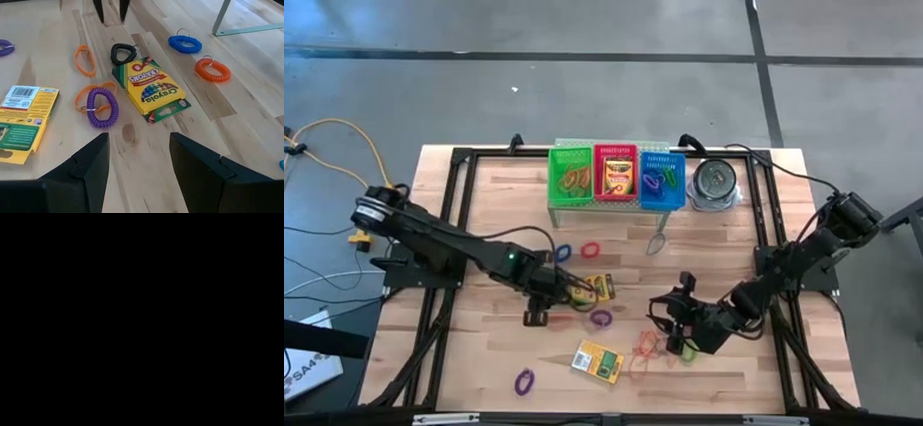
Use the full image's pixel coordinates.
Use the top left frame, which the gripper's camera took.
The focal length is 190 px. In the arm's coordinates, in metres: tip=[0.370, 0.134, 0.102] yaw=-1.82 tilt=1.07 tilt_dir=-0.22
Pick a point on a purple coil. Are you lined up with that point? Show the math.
Purple coil: pixel (102, 107)
Where the gripper would land, going straight down: (143, 195)
Error right in the image ≈ -0.049 m
Error up in the image ≈ 0.110 m
Image right, in the arm's axes = (cos(yaw), sin(yaw)) = (cos(-1.82), sin(-1.82)) = (-0.247, -0.969)
Image up, in the arm's axes = (-sin(yaw), cos(yaw)) = (0.969, -0.247)
Move = error right × image right + error up × image up = -0.049 × (-0.247, -0.969) + 0.110 × (0.969, -0.247) = (0.119, 0.020) m
Goal = tip + move = (0.370, 0.134) + (0.119, 0.020) = (0.489, 0.154) m
Distance to move = √(0.119² + 0.020²) = 0.121 m
Lined up (within 0.02 m)? 0.121 ≥ 0.02, so no
